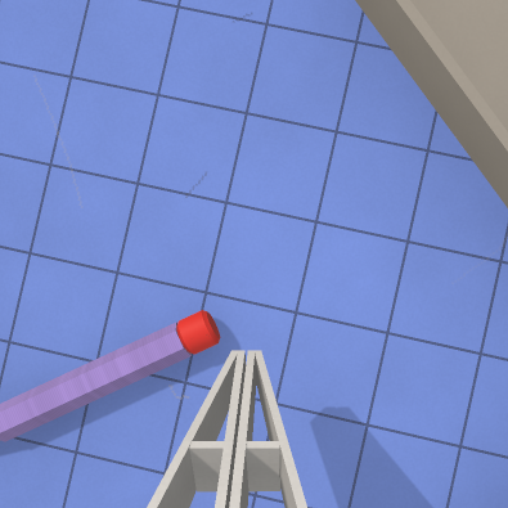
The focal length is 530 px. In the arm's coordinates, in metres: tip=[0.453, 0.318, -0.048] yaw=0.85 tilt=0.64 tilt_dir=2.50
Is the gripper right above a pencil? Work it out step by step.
Pencil: at (85, 383)
Where the gripper would land, going straight down: (260, 357)
Error right in the image ≈ -0.045 m
Error up in the image ≈ -0.006 m
Image right, in the arm's axes = (cos(yaw), sin(yaw)) = (cos(0.85), sin(0.85)) = (0.660, 0.751)
Image up, in the arm's axes = (-sin(yaw), cos(yaw)) = (-0.751, 0.660)
Move = error right × image right + error up × image up = -0.045 × (0.660, 0.751) + (-0.006) × (-0.751, 0.660) = (-0.025, -0.038) m
Target = tip + move = (0.453, 0.318) + (-0.025, -0.038) = (0.428, 0.280) m
Length of the move = √((-0.025)² + (-0.038)²) = 0.045 m
Lined up (within 0.02 m)? 0.045 ≥ 0.02, so no
